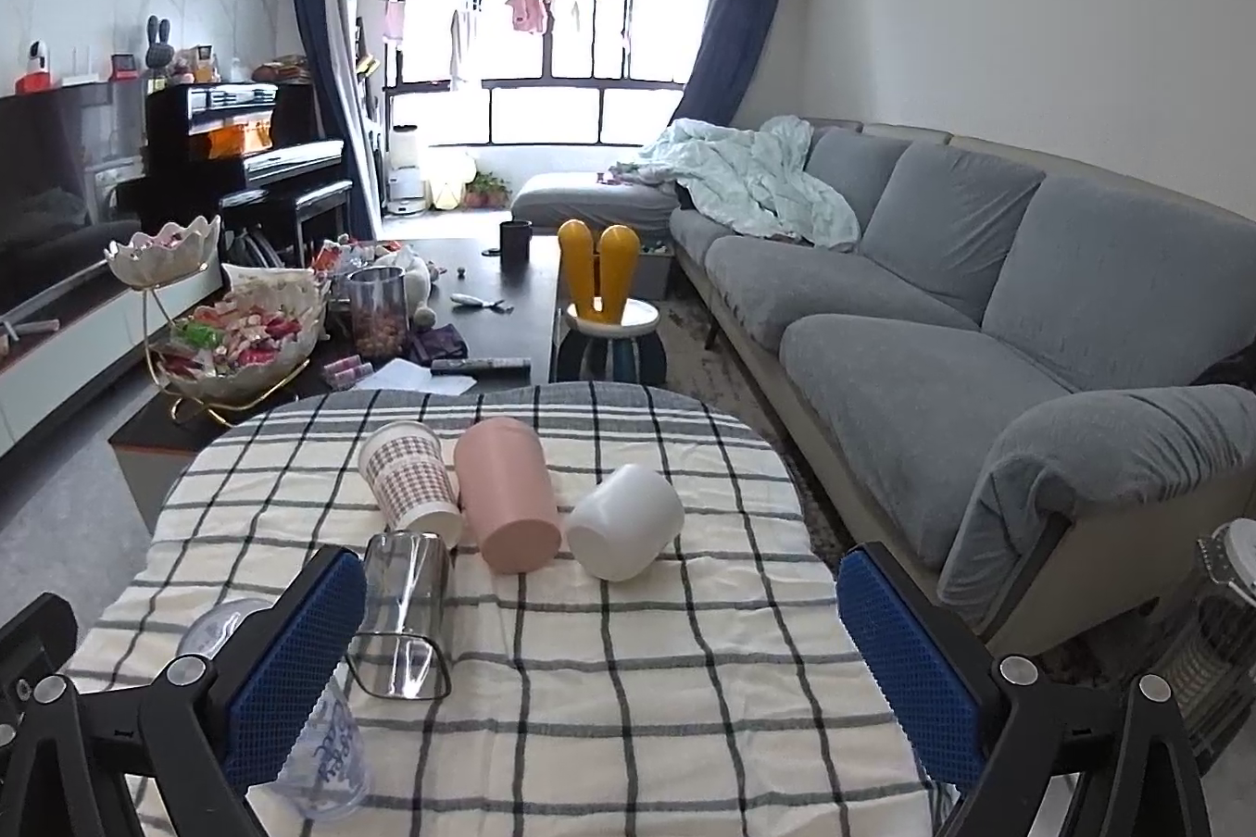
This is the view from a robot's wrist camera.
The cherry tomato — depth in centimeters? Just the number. no cherry tomato in view
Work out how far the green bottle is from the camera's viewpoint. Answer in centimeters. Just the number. not found
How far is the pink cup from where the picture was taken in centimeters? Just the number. 38.9
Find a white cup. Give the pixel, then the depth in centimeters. (x=626, y=523), 37.1 cm
